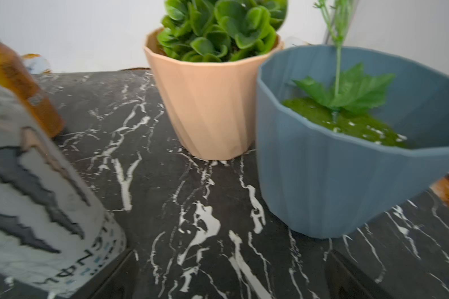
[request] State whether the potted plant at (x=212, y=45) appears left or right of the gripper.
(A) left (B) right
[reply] A
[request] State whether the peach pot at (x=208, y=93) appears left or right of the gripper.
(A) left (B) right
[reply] A
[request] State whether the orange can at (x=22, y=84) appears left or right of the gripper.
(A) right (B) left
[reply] B
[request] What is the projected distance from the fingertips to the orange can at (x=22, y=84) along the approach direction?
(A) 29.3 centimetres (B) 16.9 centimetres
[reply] B
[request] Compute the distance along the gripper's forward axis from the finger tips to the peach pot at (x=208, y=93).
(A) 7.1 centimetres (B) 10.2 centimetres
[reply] B
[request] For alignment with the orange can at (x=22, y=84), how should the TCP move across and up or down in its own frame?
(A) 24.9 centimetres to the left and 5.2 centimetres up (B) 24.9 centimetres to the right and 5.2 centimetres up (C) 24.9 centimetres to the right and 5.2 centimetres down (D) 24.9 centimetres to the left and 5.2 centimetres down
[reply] A
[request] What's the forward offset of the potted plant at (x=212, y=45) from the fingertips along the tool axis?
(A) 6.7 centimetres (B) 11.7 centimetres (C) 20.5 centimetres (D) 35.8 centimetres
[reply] B
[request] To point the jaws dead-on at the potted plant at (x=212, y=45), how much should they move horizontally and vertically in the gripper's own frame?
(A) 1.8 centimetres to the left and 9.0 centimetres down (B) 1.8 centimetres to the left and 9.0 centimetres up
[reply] B
